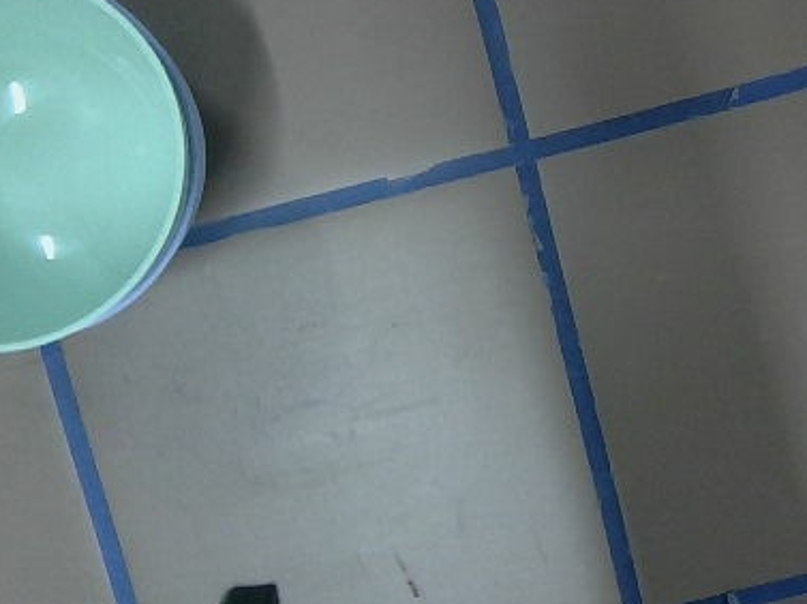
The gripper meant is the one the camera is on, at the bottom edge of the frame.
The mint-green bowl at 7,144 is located 15.3 inches from the end effector's fingertips.
